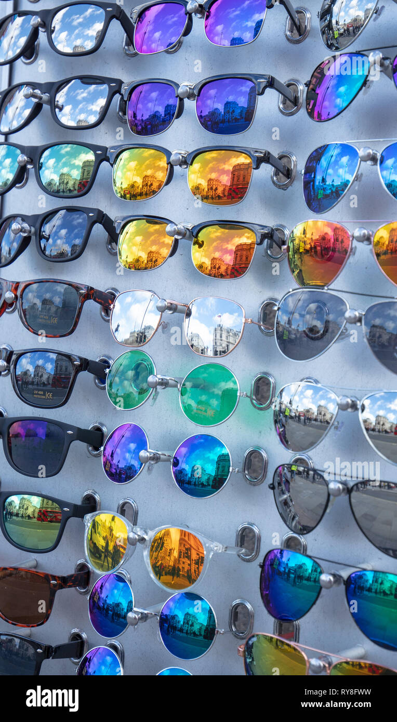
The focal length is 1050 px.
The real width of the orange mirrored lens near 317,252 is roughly 52 mm.
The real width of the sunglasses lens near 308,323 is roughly 57 mm.
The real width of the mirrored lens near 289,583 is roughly 51 mm.
